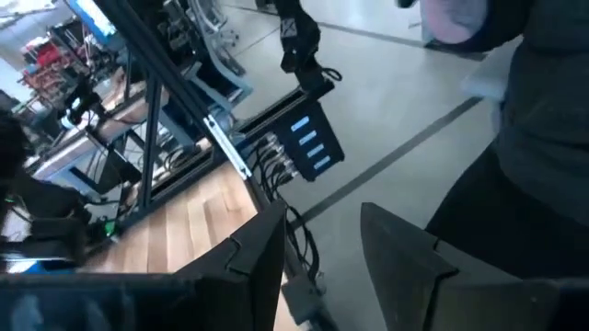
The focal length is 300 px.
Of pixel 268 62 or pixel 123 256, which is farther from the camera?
pixel 268 62

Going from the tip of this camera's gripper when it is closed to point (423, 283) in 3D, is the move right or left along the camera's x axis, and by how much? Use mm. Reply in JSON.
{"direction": "right", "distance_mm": 17}

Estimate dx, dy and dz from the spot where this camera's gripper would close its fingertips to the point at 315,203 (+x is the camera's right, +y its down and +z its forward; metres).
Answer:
(0.095, 0.179, 1.566)

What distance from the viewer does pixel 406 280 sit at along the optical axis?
71 millimetres

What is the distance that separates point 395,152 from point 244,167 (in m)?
1.27

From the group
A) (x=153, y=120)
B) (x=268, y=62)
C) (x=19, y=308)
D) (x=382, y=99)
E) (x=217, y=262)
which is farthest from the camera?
(x=268, y=62)

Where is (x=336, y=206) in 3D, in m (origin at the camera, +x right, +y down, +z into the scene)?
(0.212, 0.202, 1.586)

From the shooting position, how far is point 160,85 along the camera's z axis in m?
0.55

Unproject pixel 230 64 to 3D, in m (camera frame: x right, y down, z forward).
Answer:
(-0.453, -0.713, 2.047)

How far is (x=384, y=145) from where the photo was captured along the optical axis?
5.747ft

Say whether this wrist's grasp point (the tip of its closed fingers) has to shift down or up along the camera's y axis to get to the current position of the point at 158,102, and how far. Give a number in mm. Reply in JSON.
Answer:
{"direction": "up", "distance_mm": 145}

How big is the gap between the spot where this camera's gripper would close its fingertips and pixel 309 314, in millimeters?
211

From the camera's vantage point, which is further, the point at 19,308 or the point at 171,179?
the point at 171,179

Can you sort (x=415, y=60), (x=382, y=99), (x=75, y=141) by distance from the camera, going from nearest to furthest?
(x=75, y=141), (x=382, y=99), (x=415, y=60)

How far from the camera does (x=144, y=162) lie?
62.2 cm

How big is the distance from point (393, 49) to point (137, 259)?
2.60 metres

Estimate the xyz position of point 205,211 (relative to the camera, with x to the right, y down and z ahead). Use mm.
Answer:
(-176, 83, 579)

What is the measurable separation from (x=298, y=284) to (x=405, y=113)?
1771 millimetres

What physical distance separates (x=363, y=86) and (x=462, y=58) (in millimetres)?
691

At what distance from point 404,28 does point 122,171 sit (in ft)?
8.65

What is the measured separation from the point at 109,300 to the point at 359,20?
3818 mm

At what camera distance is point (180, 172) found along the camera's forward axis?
0.70 metres

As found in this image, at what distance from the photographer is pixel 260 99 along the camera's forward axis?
106.74 inches

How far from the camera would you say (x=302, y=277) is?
314mm

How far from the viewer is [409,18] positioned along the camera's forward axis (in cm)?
281.0

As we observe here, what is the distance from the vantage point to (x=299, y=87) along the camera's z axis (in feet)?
2.35
